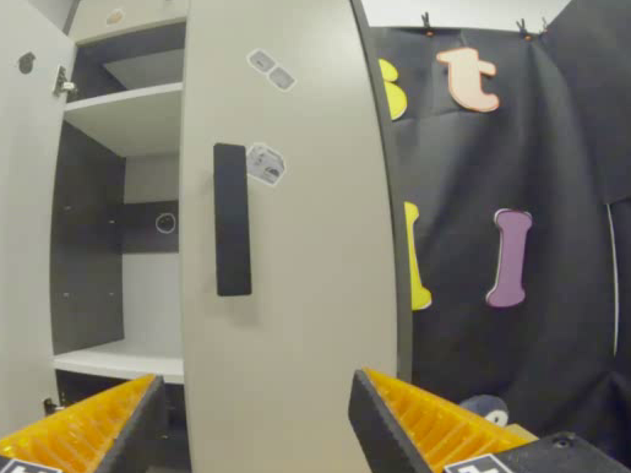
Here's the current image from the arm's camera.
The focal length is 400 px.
Of the two, the spot at pixel 433,281 and the spot at pixel 102,174, the one nearest the camera is the spot at pixel 102,174.
The spot at pixel 147,444 appears at a camera distance of 0.113 meters.
Judging by eye, the spot at pixel 152,201 is 0.804 meters from the camera.
Between the spot at pixel 54,251 and the spot at pixel 27,314, the greater distance from the camera belongs to the spot at pixel 54,251.
